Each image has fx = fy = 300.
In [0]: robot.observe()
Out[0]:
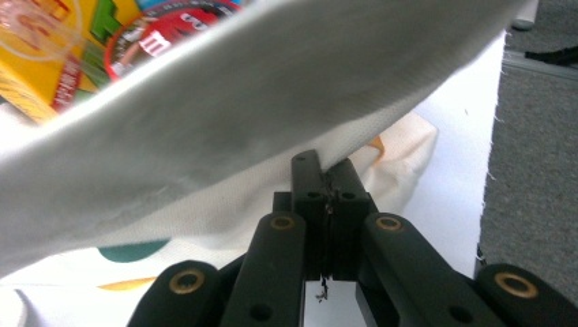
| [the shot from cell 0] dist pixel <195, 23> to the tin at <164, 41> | 1.6 cm |
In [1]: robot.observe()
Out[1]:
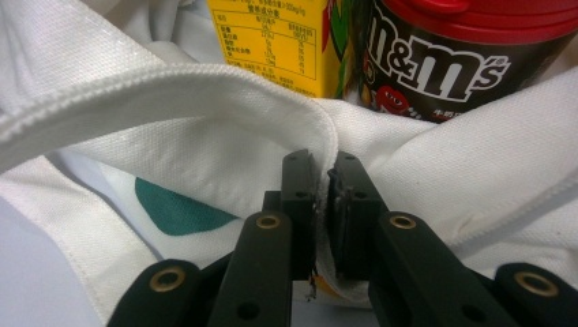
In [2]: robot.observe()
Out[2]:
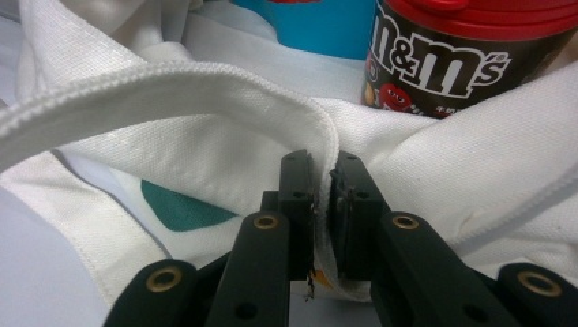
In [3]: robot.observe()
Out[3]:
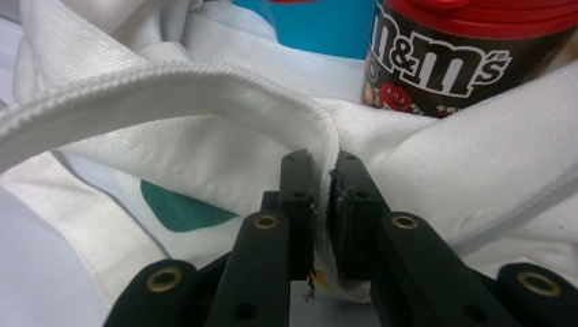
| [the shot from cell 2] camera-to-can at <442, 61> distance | 9.2 cm |
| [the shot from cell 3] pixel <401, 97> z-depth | 11.1 cm |
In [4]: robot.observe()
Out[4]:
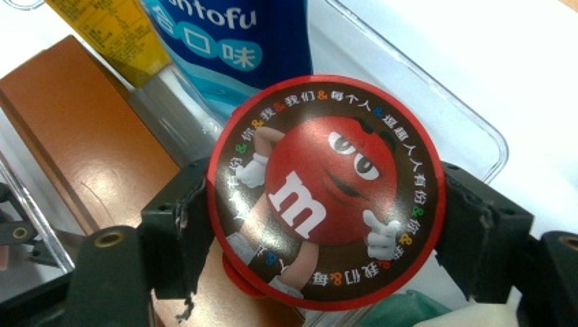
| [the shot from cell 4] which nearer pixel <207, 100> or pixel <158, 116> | Pixel <207, 100> |
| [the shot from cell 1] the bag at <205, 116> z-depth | 9.0 cm |
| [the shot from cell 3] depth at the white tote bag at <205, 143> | 9.9 cm |
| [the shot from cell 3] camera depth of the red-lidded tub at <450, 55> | 8.9 cm |
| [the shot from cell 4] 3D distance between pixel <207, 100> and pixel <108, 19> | 7.5 cm |
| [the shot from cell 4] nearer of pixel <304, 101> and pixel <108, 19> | Pixel <304, 101> |
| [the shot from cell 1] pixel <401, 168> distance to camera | 9.4 cm |
